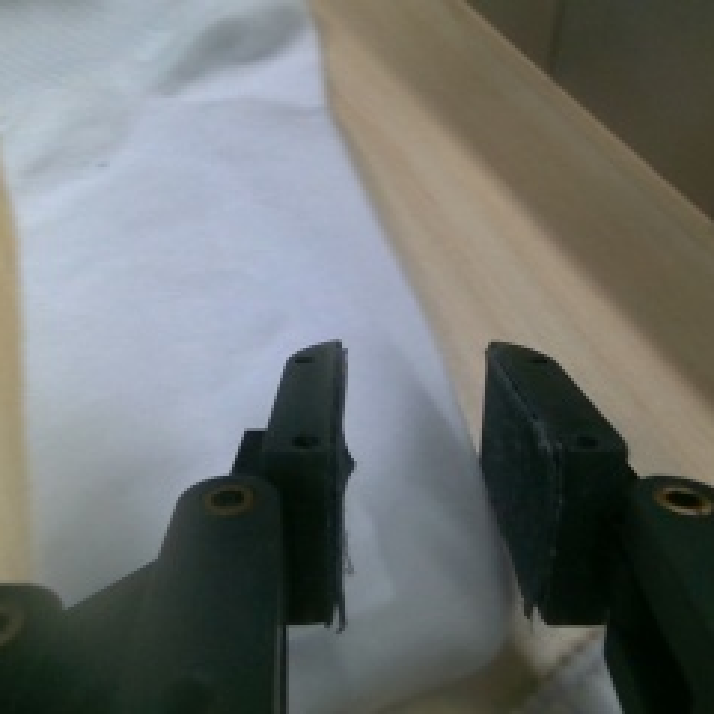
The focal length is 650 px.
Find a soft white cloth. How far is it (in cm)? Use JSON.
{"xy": [209, 260], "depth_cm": 15.1}
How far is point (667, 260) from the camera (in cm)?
14.1
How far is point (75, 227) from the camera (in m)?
0.16
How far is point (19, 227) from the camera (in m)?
0.16
